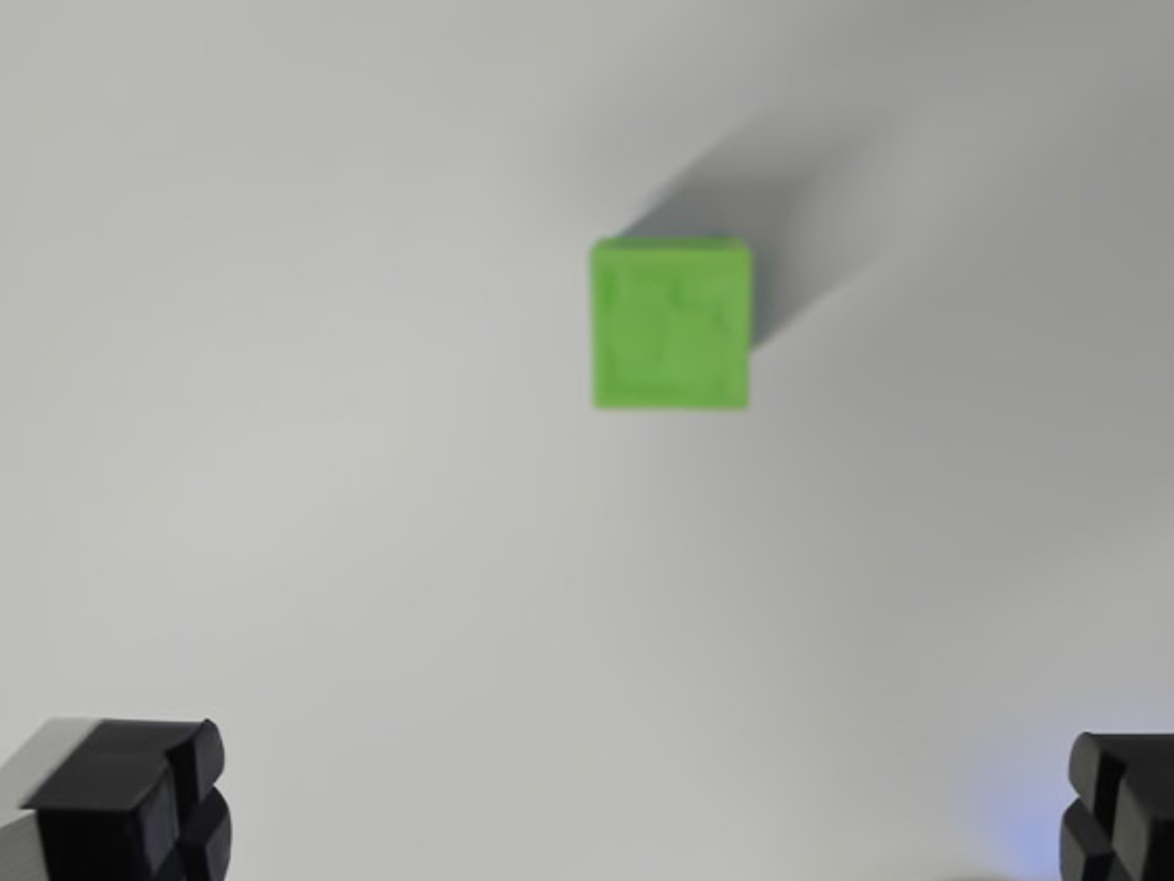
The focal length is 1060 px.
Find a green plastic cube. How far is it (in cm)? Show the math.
Position in the image: (667, 298)
Opposite edges: (594, 323), (749, 323)
Apparent span = 749 - 594 = 155 px
True span ≈ 5.2 cm
Distance = focal length × true span / apparent span = 1060 × 5.2 / 155 = 35.6 cm
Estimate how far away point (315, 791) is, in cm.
52.9
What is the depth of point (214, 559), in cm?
49.4
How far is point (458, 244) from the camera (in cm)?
45.2
